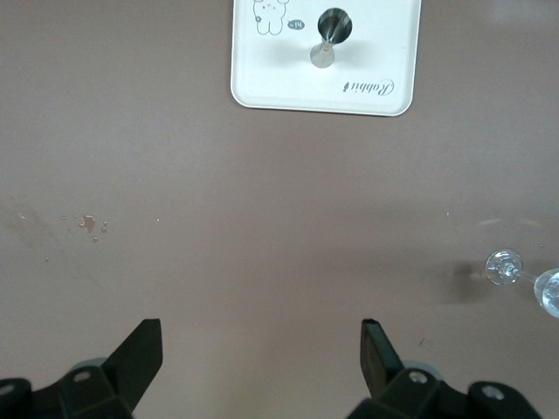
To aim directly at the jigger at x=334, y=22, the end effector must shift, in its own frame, up.
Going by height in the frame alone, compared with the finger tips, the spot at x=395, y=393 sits lower.
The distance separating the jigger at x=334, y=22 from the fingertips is 17.2 inches.
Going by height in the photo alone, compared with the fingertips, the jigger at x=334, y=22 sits higher.
